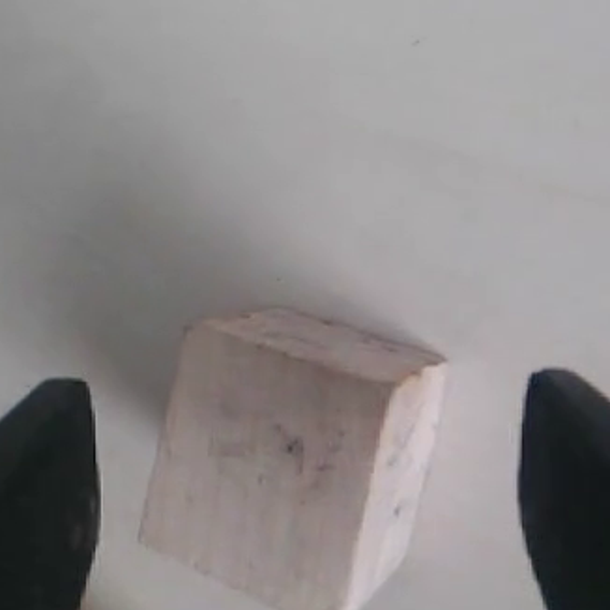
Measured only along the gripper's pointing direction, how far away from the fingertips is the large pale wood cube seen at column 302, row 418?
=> 1.2 in forward.
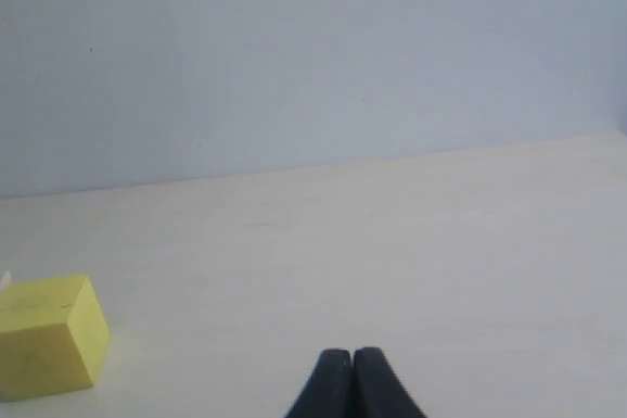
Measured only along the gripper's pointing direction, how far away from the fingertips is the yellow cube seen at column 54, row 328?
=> 8.6 in forward.
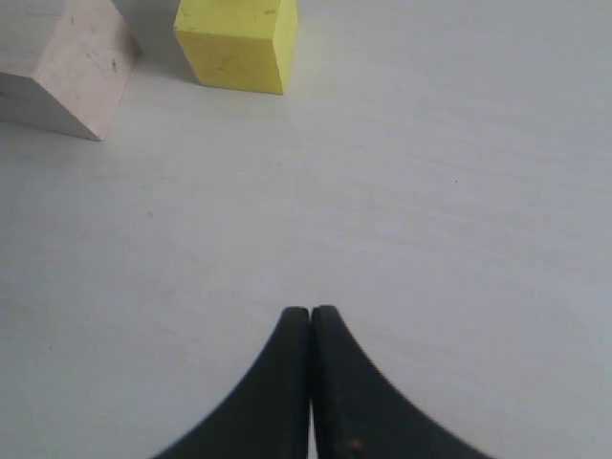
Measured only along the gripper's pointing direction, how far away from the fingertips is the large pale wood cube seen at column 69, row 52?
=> 7.4 in forward.
